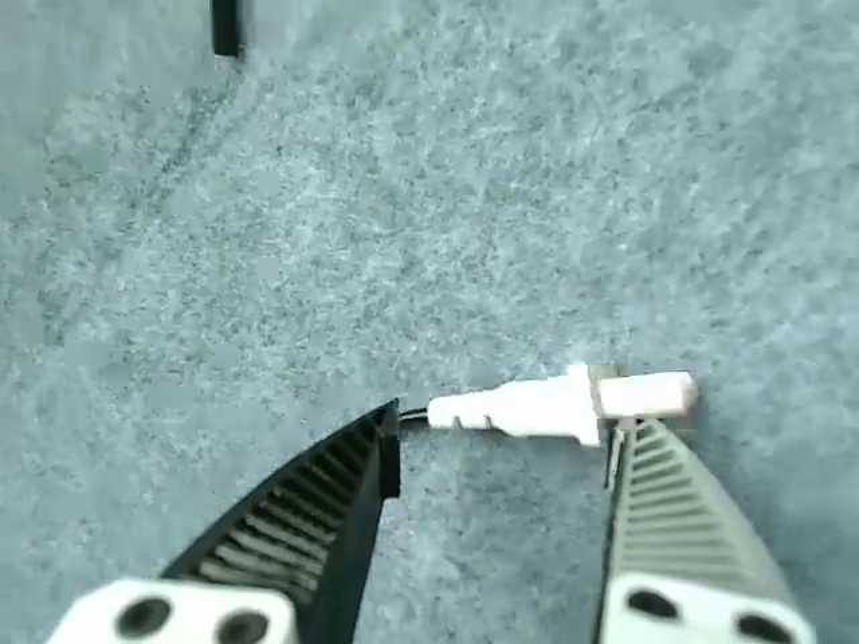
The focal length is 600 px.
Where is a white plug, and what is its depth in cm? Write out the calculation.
Position in the image: (561, 405)
Endpoints: (458, 394), (688, 413)
Apparent size = sqrt((688 - 458)**2 + (413 - 394)**2) = 231 px
Physical size ~ 4.0 cm
Depth = focal length * physical size / apparent size = 600 * 4.0 / 231 = 10.4 cm
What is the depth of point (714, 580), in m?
0.077
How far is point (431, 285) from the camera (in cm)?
10.8
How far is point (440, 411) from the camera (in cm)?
11.6
